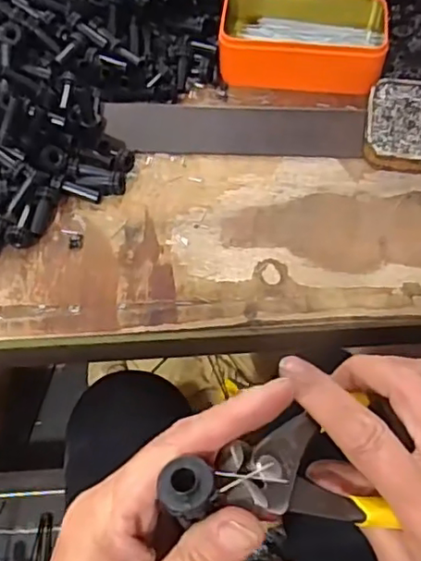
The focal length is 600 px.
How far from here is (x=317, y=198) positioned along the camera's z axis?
48.9 centimetres

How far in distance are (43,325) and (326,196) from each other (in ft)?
0.79

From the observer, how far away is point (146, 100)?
523mm

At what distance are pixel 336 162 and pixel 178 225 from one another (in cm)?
14.4

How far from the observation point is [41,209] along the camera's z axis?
476mm

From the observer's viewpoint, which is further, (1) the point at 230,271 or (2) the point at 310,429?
(1) the point at 230,271

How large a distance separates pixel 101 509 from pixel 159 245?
10.93 inches

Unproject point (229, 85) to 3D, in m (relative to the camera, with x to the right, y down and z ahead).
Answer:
(0.017, -0.176, 0.553)

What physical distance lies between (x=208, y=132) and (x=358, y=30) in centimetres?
17.7

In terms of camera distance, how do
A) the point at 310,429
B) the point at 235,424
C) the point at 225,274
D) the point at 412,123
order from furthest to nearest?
1. the point at 412,123
2. the point at 225,274
3. the point at 310,429
4. the point at 235,424

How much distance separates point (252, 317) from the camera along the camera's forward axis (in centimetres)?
43.9

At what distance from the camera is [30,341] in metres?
0.43

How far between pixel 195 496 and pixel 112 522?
3.5cm

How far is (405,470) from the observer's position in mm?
226

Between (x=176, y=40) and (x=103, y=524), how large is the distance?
0.46m

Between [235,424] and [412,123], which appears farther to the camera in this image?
[412,123]

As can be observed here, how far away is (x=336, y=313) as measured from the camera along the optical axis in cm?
43.2

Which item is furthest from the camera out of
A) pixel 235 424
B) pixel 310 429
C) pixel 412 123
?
pixel 412 123

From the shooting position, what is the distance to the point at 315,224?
479 mm

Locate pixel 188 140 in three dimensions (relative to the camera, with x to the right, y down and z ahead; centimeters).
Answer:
(-1.8, -11.9, 51.7)

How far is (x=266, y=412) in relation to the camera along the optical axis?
21.6 centimetres

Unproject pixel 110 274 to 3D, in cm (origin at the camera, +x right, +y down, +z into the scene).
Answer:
(-7.5, -0.5, 45.8)
